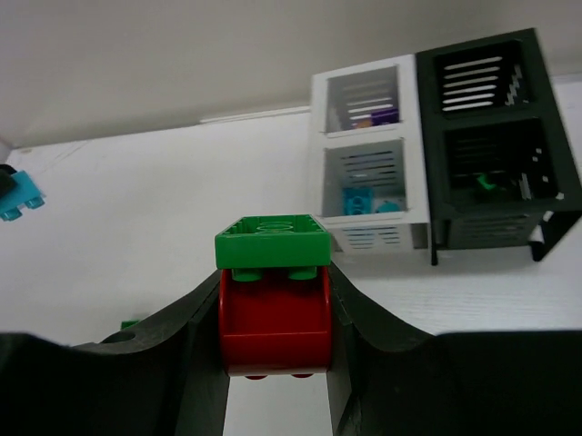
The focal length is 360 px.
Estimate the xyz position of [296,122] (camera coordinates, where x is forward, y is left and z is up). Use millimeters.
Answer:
(552, -5, 151)

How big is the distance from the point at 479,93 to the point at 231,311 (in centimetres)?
40.1

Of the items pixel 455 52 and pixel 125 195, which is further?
pixel 125 195

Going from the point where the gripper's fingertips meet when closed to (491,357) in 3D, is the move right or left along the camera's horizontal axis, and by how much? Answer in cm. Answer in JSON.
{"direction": "right", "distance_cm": 2.3}

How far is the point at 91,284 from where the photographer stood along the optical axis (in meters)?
0.555

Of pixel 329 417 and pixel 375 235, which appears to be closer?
pixel 375 235

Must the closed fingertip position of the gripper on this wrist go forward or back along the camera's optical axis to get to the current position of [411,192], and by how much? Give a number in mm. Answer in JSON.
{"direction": "forward", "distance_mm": 154}

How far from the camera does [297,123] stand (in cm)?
54.9

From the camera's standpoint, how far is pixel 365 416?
65 mm

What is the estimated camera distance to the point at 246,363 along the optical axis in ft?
0.345

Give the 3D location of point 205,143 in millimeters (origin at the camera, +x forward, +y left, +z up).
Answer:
(599, 147, 129)

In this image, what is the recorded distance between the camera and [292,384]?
0.398 m

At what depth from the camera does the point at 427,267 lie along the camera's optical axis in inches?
15.79

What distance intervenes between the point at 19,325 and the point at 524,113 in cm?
73.8

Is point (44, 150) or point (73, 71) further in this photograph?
point (44, 150)

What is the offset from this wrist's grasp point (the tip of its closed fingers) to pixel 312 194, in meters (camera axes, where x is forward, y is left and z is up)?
(0.187, -0.023, 0.043)

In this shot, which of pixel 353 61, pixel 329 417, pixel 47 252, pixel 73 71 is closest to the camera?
pixel 329 417

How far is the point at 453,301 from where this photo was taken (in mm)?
379

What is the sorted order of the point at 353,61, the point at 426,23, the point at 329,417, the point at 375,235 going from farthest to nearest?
1. the point at 353,61
2. the point at 426,23
3. the point at 329,417
4. the point at 375,235

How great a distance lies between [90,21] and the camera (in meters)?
0.482

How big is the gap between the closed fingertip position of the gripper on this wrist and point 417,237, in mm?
232

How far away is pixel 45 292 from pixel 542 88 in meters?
0.717

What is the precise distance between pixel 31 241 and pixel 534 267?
776 millimetres

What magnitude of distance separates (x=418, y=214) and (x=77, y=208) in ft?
1.963

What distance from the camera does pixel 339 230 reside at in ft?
1.056

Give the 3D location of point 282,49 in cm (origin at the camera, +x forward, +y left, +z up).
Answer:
(49.1, 1.5, 23.5)

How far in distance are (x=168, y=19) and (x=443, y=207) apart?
419mm
